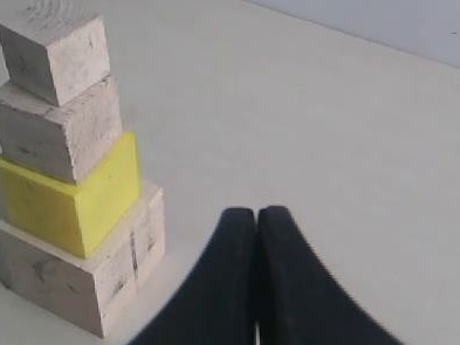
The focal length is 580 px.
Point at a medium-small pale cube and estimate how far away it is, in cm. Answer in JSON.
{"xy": [54, 45], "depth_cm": 28.7}
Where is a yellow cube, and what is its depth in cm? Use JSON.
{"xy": [71, 216], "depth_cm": 33.8}
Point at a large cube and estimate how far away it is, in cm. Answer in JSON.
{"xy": [59, 142], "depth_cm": 31.0}
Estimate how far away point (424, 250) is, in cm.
47.7
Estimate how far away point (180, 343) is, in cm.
7.1
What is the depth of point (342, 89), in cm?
64.9
